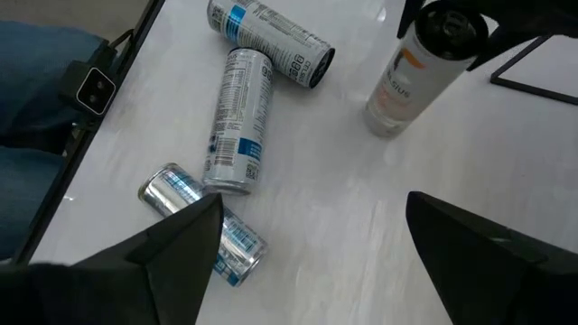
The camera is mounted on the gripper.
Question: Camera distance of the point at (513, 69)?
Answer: About 15.3 in

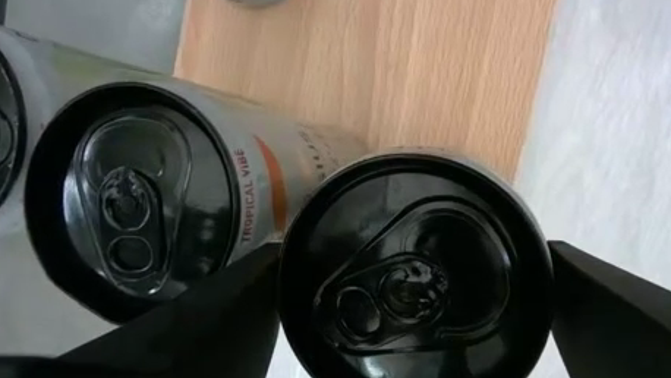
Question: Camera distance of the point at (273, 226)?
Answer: About 4.3 in

